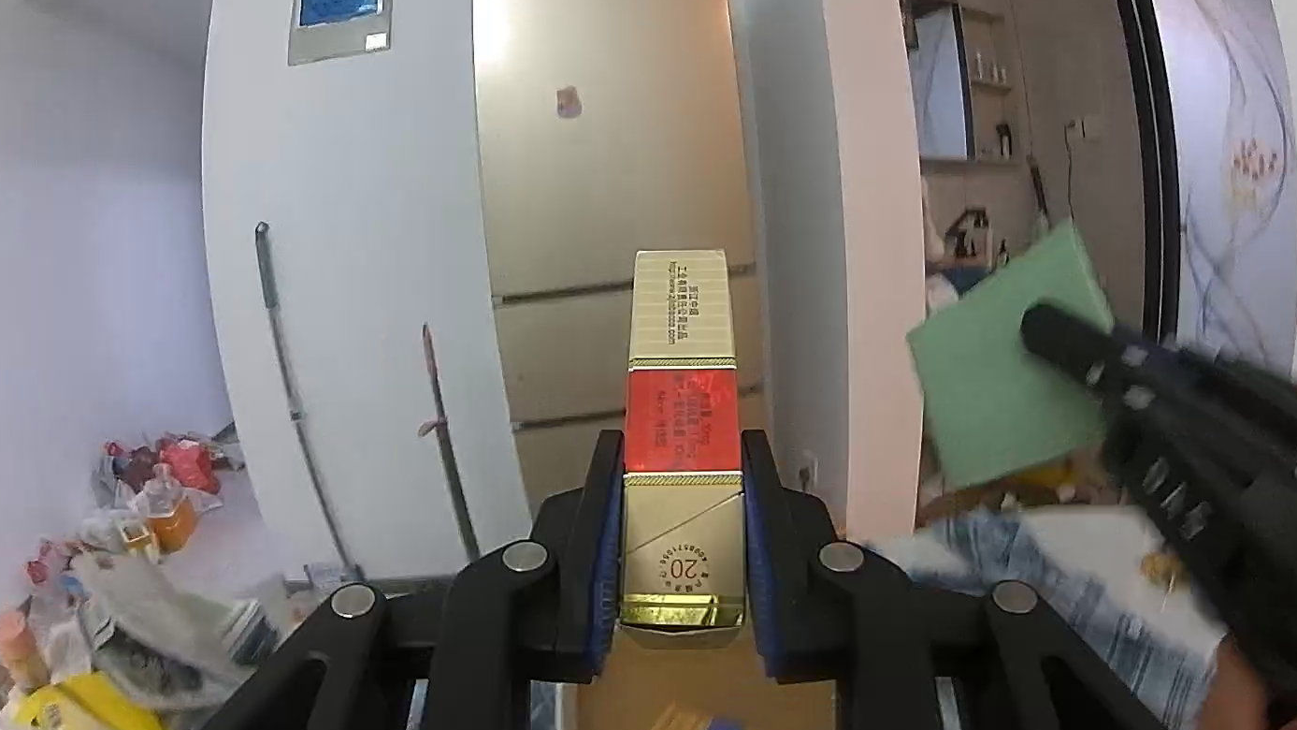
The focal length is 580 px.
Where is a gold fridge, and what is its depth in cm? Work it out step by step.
Location: (608, 153)
Edge pixels: (480, 209), (747, 177)
Span in the image = √((747 - 480)² + (209 - 177)²) = 269 px
True span ≈ 52.6 cm
Depth = focal length · true span / span in the image = 580 · 52.6 / 269 = 113.4 cm
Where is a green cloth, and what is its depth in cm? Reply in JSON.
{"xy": [990, 386], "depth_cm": 18.5}
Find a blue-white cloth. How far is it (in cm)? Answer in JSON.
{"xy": [1036, 563], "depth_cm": 42.2}
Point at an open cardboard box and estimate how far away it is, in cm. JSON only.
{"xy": [608, 723], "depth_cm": 32.9}
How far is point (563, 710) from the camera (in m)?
0.307
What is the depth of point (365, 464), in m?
1.470
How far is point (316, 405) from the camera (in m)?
1.414
